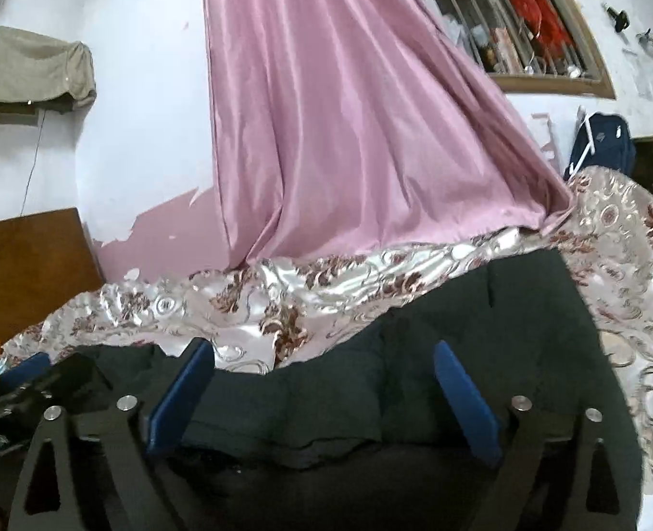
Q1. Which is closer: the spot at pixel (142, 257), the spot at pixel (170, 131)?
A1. spot at pixel (170, 131)

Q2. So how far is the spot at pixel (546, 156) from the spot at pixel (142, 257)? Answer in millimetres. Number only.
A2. 1740

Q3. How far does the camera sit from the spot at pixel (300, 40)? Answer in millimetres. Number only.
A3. 761

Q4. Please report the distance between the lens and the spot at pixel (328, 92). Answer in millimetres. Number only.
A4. 834

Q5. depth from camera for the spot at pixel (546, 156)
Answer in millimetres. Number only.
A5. 831

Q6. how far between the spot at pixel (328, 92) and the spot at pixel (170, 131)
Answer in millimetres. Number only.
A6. 666

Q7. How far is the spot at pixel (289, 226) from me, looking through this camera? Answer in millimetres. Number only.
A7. 951

